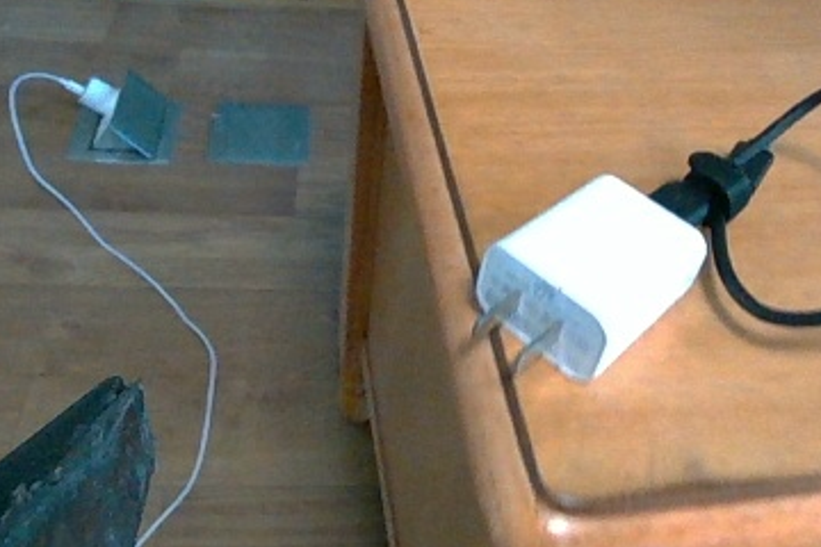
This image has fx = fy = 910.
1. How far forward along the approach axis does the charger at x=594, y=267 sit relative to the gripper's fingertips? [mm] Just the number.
113
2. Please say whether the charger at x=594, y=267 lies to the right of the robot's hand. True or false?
True.
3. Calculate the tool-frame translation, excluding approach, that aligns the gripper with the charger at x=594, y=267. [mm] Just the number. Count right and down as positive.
(34, 50)
